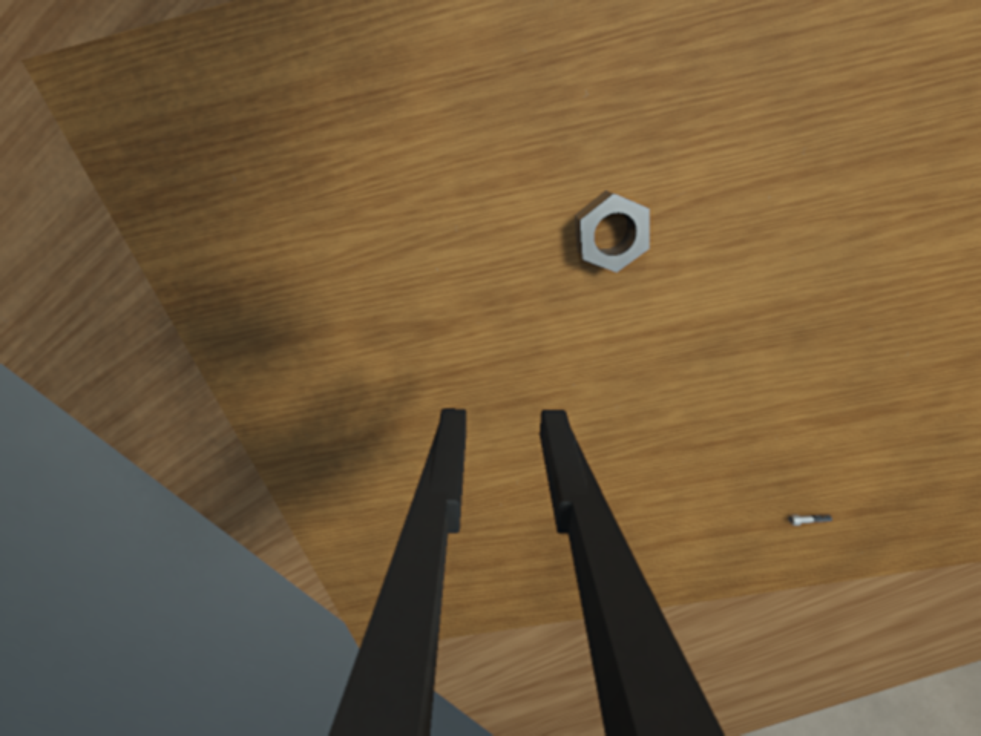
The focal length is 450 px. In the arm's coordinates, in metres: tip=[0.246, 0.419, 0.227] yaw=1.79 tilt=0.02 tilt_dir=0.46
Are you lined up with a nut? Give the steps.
Nut: pixel (629, 241)
Going straight down, the gripper lands at: (493, 279)
Offset right in the image ≈ 0.067 m
Offset up in the image ≈ 0.023 m
Image right, in the arm's axes = (cos(yaw), sin(yaw)) = (cos(1.79), sin(1.79)) = (-0.217, 0.976)
Image up, in the arm's axes = (-sin(yaw), cos(yaw)) = (-0.976, -0.217)
Move = offset right × image right + offset up × image up = 0.067 × (-0.217, 0.976) + 0.023 × (-0.976, -0.217) = (-0.037, 0.060) m
Goal = tip + move = (0.246, 0.419) + (-0.037, 0.060) = (0.209, 0.479) m
Distance to move = √((-0.037)² + 0.060²) = 0.070 m
Lined up (within 0.02 m)? 0.070 ≥ 0.02, so no
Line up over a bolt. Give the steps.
Bolt: pixel (807, 519)
Going straight down, the gripper lands at: (493, 279)
Offset right in the image ≈ 0.224 m
Offset up in the image ≈ -0.169 m
Image right, in the arm's axes = (cos(yaw), sin(yaw)) = (cos(1.79), sin(1.79)) = (-0.217, 0.976)
Image up, in the arm's axes = (-sin(yaw), cos(yaw)) = (-0.976, -0.217)
Move = offset right × image right + offset up × image up = 0.224 × (-0.217, 0.976) + (-0.169) × (-0.976, -0.217) = (0.116, 0.255) m
Goal = tip + move = (0.246, 0.419) + (0.116, 0.255) = (0.362, 0.674) m
Distance to move = √(0.116² + 0.255²) = 0.280 m
Lined up before moving (within 0.02 m)? 0.280 ≥ 0.02, so no
